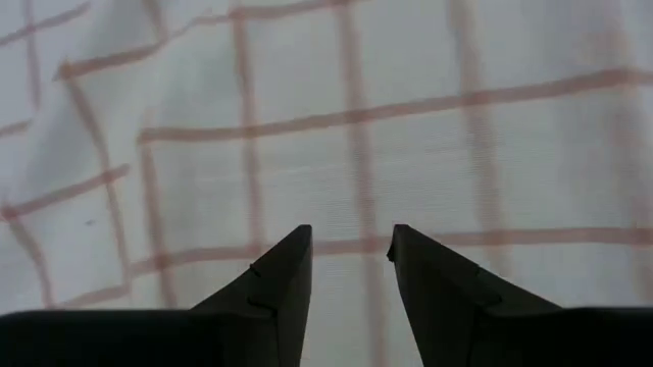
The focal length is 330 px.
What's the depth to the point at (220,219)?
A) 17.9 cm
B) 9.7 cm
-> A)
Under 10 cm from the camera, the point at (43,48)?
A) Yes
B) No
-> B)
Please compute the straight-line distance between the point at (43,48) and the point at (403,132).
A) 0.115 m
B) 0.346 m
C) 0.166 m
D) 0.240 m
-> D)
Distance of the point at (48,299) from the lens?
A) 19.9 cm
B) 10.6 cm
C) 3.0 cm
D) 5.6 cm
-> A)
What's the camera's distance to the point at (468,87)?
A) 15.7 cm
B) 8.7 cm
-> A)
